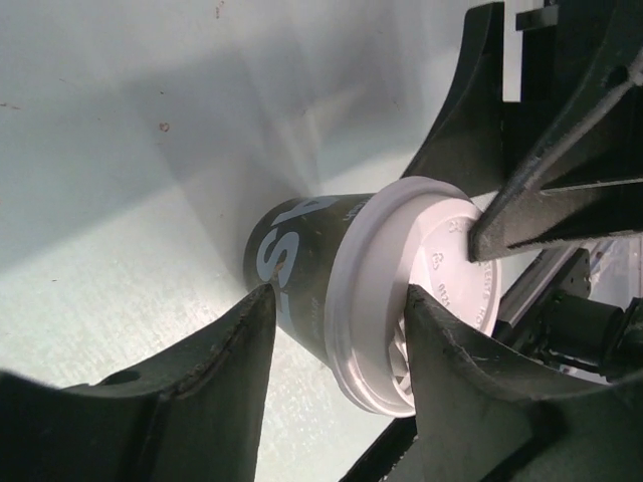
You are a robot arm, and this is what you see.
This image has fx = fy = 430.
As for point (90, 121) and point (279, 122), the farther away is point (279, 122).
The segment joining point (451, 145) and point (628, 87) has a length of 82 mm.
The camera sees point (608, 222) at a depth of 172 mm.
The camera sees point (451, 145) at a depth of 218 mm.
Point (90, 121) and point (39, 267) sit about 59 mm from each other.
From the camera, point (176, 89) is more distant than point (628, 87) by 39 mm.
Point (176, 89) and point (279, 122) sit about 53 mm from each other.
